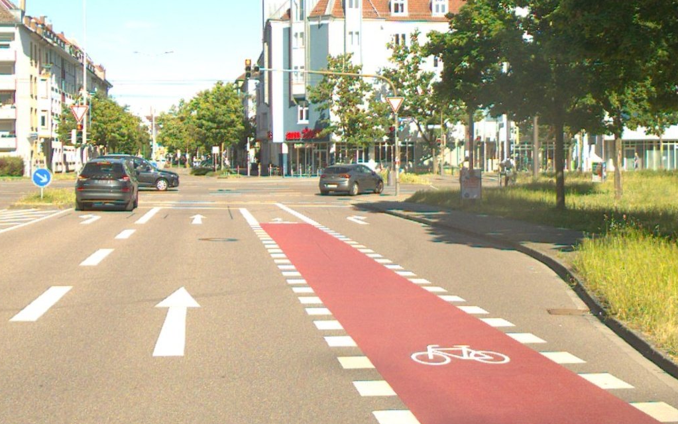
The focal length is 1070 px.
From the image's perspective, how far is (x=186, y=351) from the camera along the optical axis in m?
9.27

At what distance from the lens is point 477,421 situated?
22.0ft

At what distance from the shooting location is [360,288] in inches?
556

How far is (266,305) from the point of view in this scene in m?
12.4

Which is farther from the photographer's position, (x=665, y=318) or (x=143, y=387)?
(x=665, y=318)

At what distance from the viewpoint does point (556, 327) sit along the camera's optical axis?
35.0 feet

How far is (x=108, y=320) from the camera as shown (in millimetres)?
11093

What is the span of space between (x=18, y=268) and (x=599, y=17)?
11007 millimetres

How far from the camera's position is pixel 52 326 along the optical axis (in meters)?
10.7

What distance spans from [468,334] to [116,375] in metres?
3.49

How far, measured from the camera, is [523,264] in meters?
17.9

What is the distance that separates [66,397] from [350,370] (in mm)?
2214

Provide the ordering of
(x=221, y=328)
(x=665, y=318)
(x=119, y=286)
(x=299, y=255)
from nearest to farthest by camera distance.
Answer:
(x=665, y=318) → (x=221, y=328) → (x=119, y=286) → (x=299, y=255)

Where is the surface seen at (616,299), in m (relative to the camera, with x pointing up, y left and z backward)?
(-0.86, -2.88, -11.07)

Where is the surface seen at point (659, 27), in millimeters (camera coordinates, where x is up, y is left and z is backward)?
(3898, -7103, -23475)

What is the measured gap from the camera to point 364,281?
49.5ft

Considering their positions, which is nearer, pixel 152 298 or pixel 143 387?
pixel 143 387

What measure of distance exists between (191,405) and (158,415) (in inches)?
12.3

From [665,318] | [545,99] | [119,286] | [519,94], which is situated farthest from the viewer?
[545,99]

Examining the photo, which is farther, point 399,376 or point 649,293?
point 649,293

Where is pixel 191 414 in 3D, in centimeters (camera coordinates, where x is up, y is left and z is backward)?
(-125, 95, -702)

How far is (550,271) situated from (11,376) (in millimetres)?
10195

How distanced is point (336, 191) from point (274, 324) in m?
39.7
